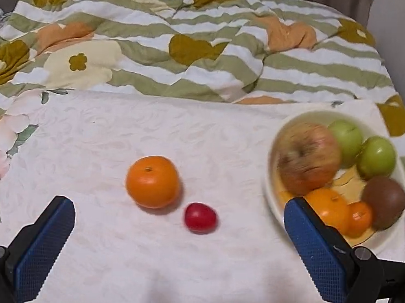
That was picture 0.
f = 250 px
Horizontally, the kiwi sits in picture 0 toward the right.
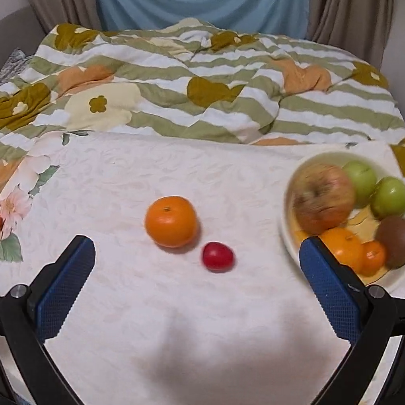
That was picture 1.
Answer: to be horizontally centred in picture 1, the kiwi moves left.
